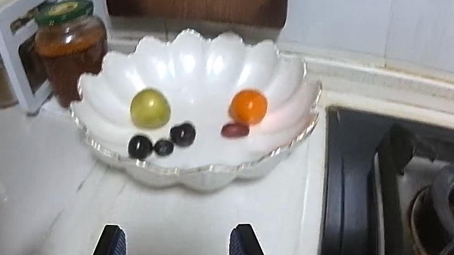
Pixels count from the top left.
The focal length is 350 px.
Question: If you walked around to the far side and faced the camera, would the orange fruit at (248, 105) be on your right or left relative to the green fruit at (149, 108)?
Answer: Left.

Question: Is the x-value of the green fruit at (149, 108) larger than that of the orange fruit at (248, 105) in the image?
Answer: No.

